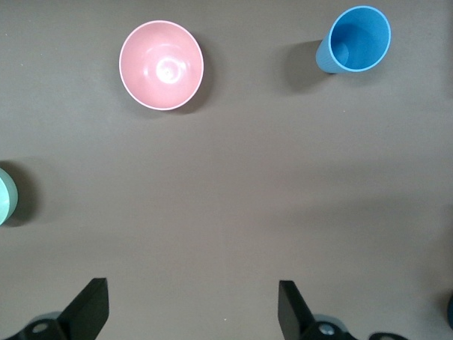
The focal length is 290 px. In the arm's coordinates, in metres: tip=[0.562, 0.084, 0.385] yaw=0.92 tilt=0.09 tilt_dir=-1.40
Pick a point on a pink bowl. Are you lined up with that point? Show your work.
Pink bowl: pixel (161, 65)
Where the gripper would land: (219, 175)
Gap right in the image: about -0.098 m
Gap up in the image: about 0.197 m
Image right, in the arm's axes = (cos(yaw), sin(yaw)) = (cos(0.92), sin(0.92)) = (0.606, 0.796)
Image up, in the arm's axes = (-sin(yaw), cos(yaw)) = (-0.796, 0.606)
Move = gap right * image right + gap up * image up = -0.098 * (0.606, 0.796) + 0.197 * (-0.796, 0.606) = (-0.216, 0.041) m
Target = tip + move = (0.562, 0.084) + (-0.216, 0.041) = (0.346, 0.125) m
Distance to move = sqrt((-0.216)^2 + 0.041^2) = 0.220 m
Lined up (within 0.02 m)? 0.220 >= 0.02, so no
